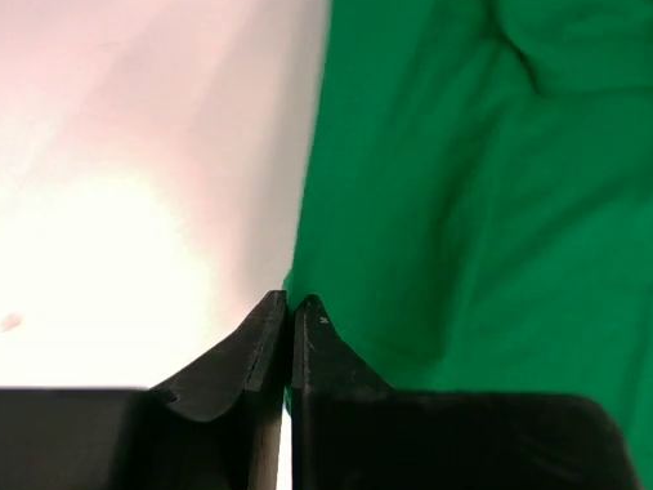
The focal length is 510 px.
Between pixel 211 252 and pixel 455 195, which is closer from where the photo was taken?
pixel 211 252

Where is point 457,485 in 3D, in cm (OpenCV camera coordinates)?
(0.8, 1.4, 3.0)

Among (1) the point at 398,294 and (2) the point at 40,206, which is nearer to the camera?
(2) the point at 40,206

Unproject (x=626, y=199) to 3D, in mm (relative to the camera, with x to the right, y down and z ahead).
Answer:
(169, -26, 288)

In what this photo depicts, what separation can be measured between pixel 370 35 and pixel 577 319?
196 mm

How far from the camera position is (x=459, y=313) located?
0.278 meters

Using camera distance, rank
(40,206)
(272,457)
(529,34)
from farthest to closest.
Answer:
(529,34) > (40,206) > (272,457)

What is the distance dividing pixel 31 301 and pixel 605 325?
0.313 meters

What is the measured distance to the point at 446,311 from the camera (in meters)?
0.278

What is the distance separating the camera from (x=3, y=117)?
23.6 cm

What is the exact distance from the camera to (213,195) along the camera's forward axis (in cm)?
25.1

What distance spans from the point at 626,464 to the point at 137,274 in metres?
0.243

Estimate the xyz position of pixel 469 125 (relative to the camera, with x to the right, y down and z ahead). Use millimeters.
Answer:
(77, -64, 275)

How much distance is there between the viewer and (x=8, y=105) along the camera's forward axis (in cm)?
23.6

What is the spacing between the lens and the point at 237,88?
0.823 ft

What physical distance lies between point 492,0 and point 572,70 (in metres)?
0.056

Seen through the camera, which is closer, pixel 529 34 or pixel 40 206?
pixel 40 206

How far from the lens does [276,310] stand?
126 mm

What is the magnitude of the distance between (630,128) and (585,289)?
9.5cm

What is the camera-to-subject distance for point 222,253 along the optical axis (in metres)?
0.253

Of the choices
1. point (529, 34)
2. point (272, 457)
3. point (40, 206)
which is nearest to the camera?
point (272, 457)

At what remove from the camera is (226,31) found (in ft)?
0.817

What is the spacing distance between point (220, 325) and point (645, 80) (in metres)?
0.261
